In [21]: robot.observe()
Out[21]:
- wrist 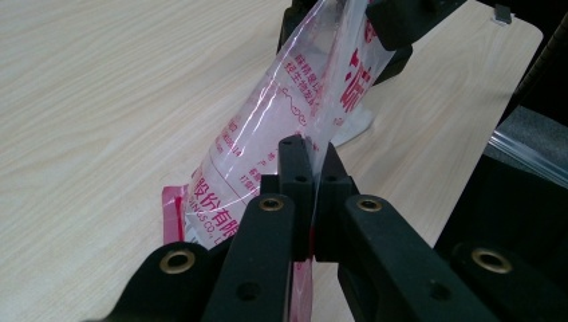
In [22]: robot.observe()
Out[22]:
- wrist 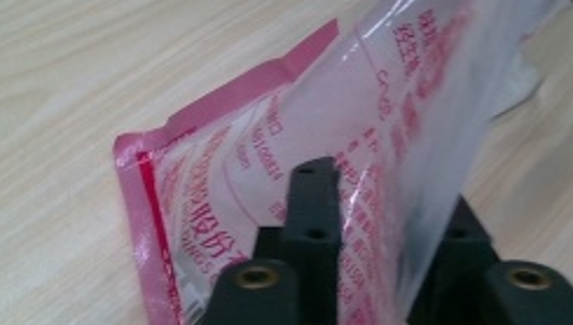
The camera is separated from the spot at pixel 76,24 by 10 inches.
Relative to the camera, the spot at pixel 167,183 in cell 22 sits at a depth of 8 inches.
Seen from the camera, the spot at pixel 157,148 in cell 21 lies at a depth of 9 inches.
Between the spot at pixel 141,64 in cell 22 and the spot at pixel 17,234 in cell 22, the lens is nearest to the spot at pixel 17,234 in cell 22.
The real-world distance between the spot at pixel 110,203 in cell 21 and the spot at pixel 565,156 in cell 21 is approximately 59 inches.
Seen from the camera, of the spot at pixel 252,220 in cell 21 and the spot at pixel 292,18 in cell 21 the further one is the spot at pixel 292,18 in cell 21.
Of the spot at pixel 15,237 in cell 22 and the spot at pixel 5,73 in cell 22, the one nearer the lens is the spot at pixel 15,237 in cell 22.
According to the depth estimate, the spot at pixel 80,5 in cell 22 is 10 inches from the camera.
